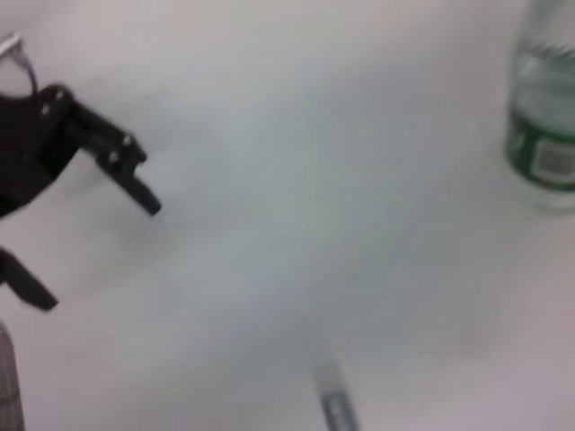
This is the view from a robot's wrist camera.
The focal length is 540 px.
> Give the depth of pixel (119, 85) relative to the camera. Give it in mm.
457 mm
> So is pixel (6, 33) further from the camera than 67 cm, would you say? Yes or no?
no
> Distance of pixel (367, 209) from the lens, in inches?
13.5 in
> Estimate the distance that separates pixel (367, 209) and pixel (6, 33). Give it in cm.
41.7 cm
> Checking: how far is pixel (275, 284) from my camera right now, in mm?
337 mm
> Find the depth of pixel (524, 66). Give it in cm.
22.4 cm
